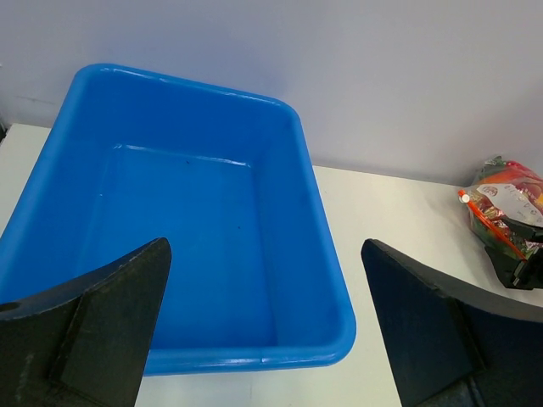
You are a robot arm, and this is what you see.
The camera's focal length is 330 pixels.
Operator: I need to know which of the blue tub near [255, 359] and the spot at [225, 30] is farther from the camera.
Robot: the spot at [225, 30]
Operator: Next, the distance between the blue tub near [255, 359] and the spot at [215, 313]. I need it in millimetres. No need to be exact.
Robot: 149 mm
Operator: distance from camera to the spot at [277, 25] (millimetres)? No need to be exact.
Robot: 444 mm
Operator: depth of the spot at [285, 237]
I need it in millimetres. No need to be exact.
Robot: 444 mm
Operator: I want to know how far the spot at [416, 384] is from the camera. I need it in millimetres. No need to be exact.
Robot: 99 mm
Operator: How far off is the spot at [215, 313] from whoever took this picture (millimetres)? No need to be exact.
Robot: 404 mm
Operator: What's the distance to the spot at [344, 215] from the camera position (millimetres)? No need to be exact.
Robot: 590 mm
